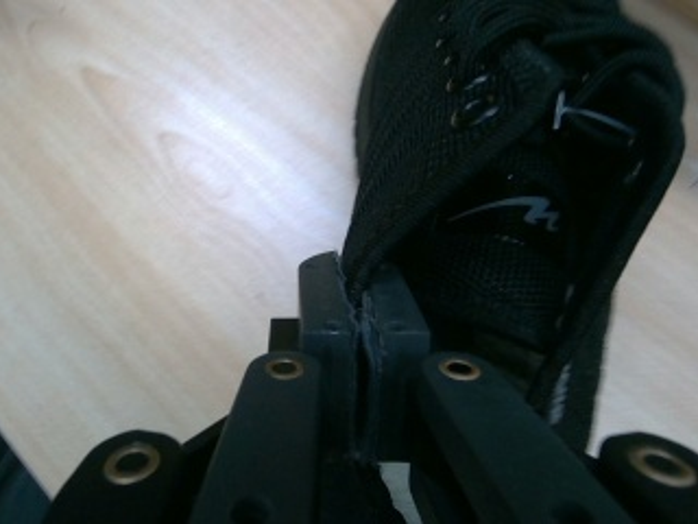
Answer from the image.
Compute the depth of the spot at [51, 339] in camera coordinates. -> 7.3 inches.
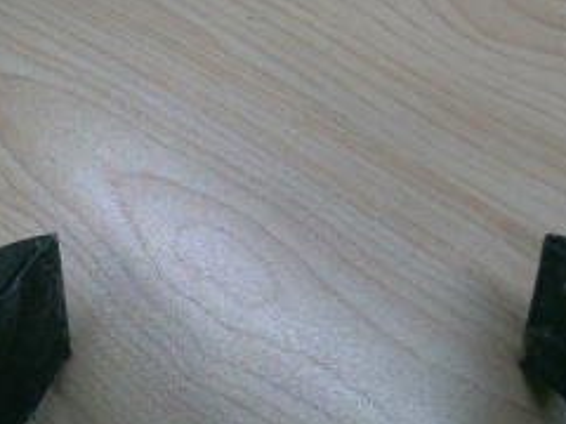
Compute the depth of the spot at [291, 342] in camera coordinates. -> 3.8 inches.
